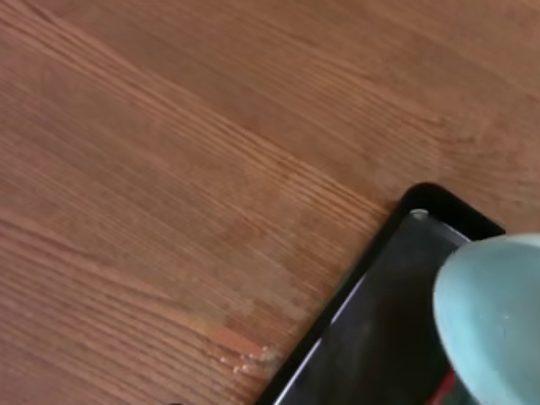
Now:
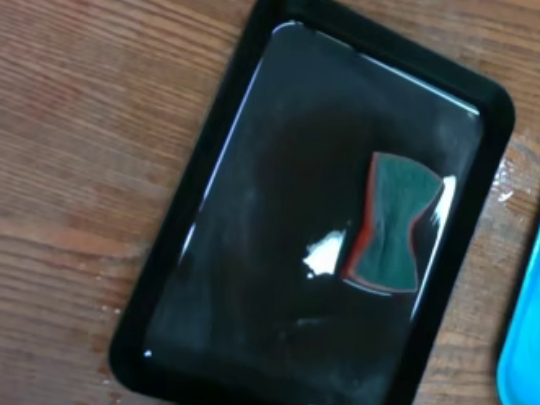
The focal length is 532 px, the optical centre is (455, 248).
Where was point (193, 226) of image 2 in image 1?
[316, 344]
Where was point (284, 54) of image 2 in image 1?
[412, 230]
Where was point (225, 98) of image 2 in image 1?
[366, 253]
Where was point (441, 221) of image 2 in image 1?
hidden
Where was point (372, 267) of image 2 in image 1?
[453, 403]
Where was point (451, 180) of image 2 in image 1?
hidden
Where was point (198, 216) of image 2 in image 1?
[322, 337]
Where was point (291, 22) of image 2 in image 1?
[420, 209]
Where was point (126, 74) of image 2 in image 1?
[299, 226]
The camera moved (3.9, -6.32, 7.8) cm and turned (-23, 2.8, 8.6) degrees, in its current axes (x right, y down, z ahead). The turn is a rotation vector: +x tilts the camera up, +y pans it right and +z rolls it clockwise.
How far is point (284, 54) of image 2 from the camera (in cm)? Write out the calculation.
In image 1: (412, 230)
Lens distortion: small
With the camera's turn undone = (412, 230) rotated by (23, -2.8, -8.6) degrees = (360, 11)
Shift in x = 360 - 284 = 76 px
Pixels from centre = 360 - 455 = -95 px
Depth = (focal length × move right - pixels from centre × move ahead) / shift = (532 × 3.9 - (-95) × 7.8) / 76 = (2074.8 - (-741)) / 76 = 2815.8 / 76 = 37.1 cm
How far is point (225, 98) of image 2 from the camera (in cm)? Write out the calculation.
In image 1: (366, 253)
Lens distortion: small
With the camera's turn undone = (366, 253) rotated by (23, -2.8, -8.6) degrees = (316, 45)
Shift in x = 316 - 225 = 91 px
Pixels from centre = 316 - 455 = -139 px
Depth = (focal length × move right - pixels from centre × move ahead) / shift = (532 × 3.9 - (-139) × 7.8) / 91 = (2074.8 - (-1084.2)) / 91 = 3159 / 91 = 34.7 cm
